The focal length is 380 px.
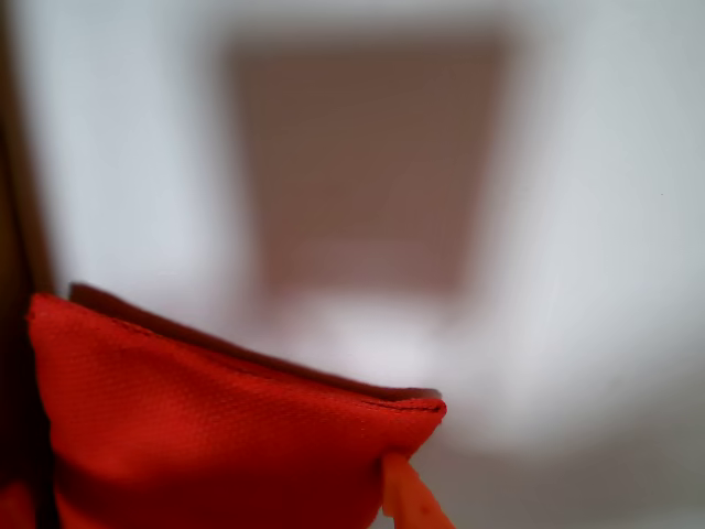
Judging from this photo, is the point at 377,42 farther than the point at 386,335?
No

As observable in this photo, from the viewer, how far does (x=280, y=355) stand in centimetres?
10.2

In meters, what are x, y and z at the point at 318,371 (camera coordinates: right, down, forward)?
(-0.009, 0.028, 0.104)

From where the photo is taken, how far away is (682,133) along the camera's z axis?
2.89 inches

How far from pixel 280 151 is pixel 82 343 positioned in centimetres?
6.6

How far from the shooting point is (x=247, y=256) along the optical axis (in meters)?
0.090

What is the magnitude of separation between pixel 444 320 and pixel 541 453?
0.056 m

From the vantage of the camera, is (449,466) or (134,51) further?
(449,466)

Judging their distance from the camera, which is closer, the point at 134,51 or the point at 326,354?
the point at 134,51

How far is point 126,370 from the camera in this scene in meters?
0.094

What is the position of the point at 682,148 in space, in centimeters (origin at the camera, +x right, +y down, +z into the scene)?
(6.6, -2.4, 7.4)

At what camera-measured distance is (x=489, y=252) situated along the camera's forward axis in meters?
0.086

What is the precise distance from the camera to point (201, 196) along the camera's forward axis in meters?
0.084

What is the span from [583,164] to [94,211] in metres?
0.105

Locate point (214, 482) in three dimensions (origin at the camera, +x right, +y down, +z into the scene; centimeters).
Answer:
(-3.8, 5.9, 10.6)

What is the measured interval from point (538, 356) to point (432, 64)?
0.073 meters

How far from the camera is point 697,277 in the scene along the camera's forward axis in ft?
0.280

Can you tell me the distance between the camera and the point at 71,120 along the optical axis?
79mm

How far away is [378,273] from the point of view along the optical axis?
0.296 feet

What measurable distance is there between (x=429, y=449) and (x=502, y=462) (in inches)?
0.89
